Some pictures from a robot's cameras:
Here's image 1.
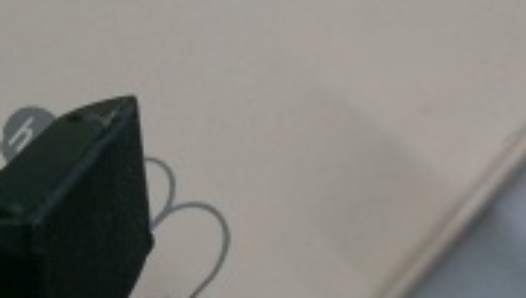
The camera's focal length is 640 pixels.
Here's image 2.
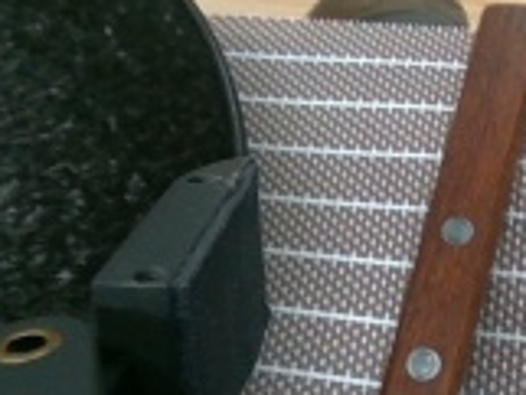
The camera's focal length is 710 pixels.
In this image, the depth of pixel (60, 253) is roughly 15.8 centimeters.
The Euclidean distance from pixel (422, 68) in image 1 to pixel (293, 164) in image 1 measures 4.0 centimeters.
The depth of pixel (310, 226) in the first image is 14.5 centimeters.
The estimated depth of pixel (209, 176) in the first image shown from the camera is 16.1 centimeters.
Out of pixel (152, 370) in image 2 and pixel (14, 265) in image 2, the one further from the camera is pixel (14, 265) in image 2.
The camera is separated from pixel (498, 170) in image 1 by 12.5 centimeters.
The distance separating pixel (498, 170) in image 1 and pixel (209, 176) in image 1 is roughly 7.1 centimeters.
